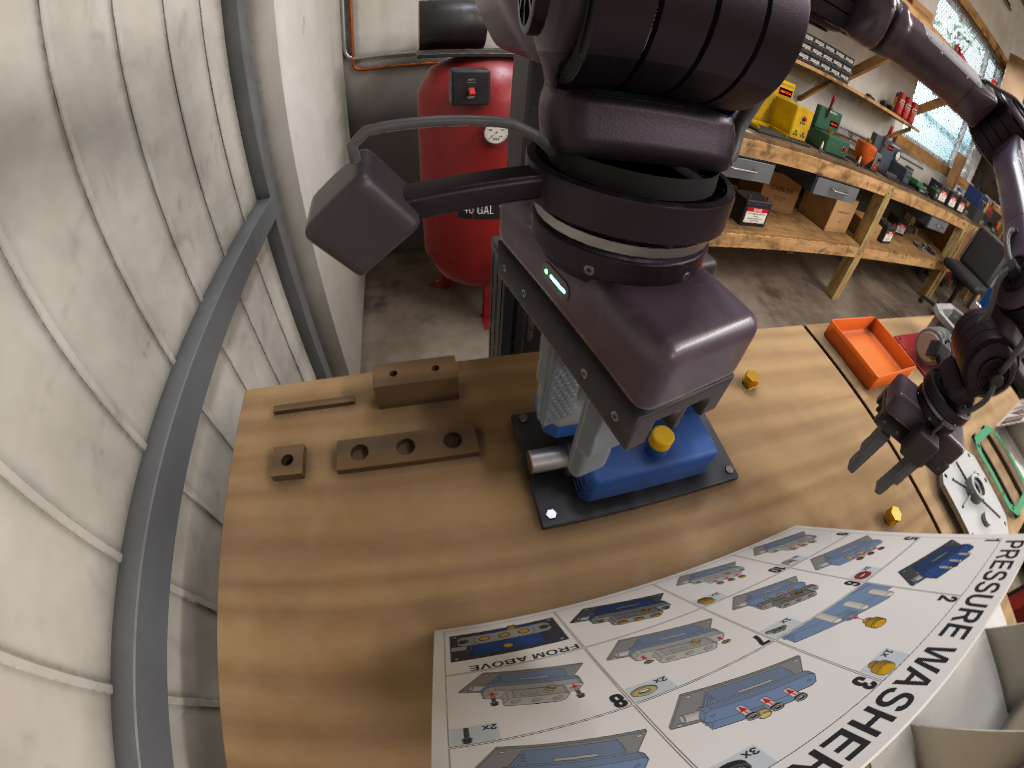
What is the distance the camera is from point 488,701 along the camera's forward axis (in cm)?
20.4

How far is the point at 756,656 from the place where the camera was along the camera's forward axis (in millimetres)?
185

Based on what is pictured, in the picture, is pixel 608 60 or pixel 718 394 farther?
pixel 718 394

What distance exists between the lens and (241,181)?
0.74 m

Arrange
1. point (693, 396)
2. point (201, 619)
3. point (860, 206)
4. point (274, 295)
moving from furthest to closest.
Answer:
point (860, 206) → point (274, 295) → point (201, 619) → point (693, 396)

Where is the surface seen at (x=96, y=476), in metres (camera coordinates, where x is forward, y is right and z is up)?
(0.292, -0.446, -0.099)

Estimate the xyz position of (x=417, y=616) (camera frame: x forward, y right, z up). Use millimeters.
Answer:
(344, -87, -214)

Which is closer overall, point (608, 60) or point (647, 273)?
point (608, 60)

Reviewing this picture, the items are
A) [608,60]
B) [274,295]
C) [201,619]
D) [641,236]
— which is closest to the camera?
[608,60]

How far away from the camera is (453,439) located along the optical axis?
18.80 inches

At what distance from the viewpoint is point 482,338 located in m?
1.87

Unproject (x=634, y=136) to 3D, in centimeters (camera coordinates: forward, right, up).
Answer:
(10.1, 3.4, 6.9)

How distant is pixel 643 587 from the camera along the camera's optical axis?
36.1 centimetres

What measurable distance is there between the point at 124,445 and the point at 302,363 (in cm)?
86.7

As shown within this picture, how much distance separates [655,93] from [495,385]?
45.4cm

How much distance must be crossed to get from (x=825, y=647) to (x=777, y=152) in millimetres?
2094

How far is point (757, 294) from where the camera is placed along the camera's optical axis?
231.6 cm

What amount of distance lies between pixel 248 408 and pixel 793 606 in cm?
61.7

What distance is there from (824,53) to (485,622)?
307.3cm

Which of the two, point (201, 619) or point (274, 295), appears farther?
point (274, 295)

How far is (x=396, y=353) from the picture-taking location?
1783 mm

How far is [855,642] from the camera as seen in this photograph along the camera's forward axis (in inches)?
6.01

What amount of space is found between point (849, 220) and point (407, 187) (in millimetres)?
3177
